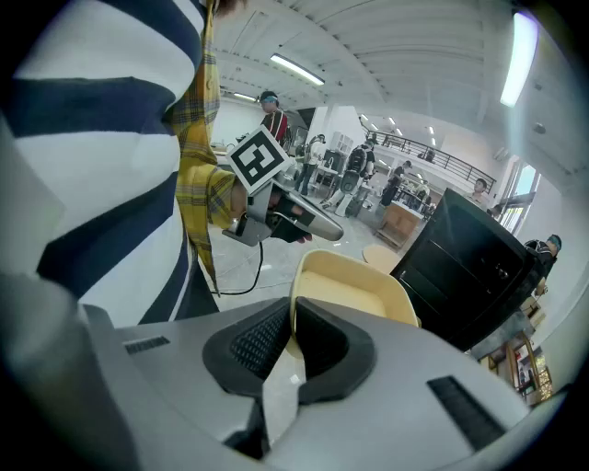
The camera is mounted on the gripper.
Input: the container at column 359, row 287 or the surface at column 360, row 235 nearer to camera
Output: The container at column 359, row 287.
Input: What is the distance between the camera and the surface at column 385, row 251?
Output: 1.14 m.
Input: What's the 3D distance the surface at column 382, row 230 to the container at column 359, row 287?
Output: 2.95 m.
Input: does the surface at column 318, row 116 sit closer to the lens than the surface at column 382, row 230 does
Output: No.
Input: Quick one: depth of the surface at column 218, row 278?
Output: 1.00 m.
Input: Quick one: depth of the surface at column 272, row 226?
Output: 0.21 m.
